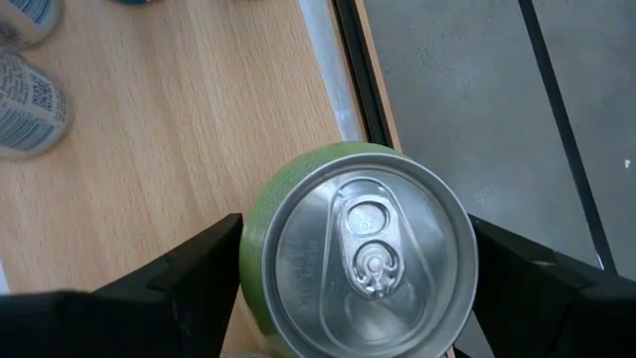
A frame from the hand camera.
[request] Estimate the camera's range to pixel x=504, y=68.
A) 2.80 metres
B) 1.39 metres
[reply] B
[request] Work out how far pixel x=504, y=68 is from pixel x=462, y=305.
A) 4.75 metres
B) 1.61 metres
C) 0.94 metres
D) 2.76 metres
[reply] B
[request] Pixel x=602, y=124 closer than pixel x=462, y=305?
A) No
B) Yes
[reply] A
